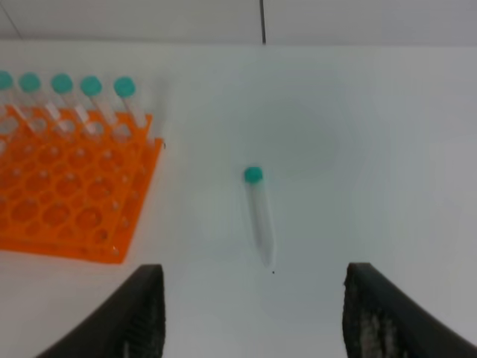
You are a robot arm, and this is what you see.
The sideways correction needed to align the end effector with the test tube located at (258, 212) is 2.1 centimetres right.
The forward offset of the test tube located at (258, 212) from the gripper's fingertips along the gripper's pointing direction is 34.5 centimetres.
